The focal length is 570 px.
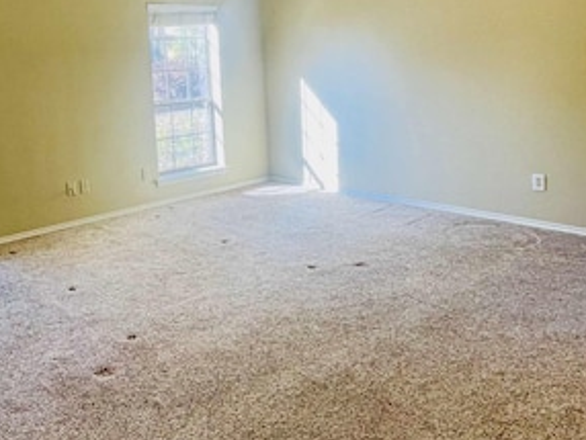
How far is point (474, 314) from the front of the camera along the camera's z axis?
10.9 ft

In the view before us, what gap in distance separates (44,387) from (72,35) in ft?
10.5

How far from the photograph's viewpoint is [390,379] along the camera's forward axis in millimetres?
2683

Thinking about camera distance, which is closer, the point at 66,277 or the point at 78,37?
the point at 66,277

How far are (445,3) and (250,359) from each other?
3.41m

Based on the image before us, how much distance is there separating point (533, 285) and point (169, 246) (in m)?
2.34

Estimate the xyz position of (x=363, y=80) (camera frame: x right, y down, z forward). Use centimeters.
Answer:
(62, -132, 545)

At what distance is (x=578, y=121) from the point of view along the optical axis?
14.5 feet

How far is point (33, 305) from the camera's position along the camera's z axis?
3.24 m

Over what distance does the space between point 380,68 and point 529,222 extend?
1.71 meters

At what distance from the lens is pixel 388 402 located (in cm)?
253

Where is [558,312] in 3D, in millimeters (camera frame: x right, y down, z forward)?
(1266, 417, 3377)

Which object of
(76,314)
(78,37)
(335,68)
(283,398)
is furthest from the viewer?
(335,68)

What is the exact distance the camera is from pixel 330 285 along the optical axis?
367 cm

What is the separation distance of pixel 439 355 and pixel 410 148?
2.75 m

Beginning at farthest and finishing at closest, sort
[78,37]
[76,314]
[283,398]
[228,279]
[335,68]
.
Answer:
[335,68] > [78,37] > [228,279] > [76,314] > [283,398]

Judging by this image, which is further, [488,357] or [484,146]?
[484,146]

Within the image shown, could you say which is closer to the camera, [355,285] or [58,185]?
[355,285]

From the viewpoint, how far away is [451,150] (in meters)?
5.10

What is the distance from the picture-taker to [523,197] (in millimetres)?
4827

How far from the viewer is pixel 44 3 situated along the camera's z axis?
425 cm

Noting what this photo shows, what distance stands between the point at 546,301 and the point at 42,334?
266 centimetres

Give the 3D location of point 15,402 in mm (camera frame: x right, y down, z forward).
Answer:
(-1170, 765, 2340)
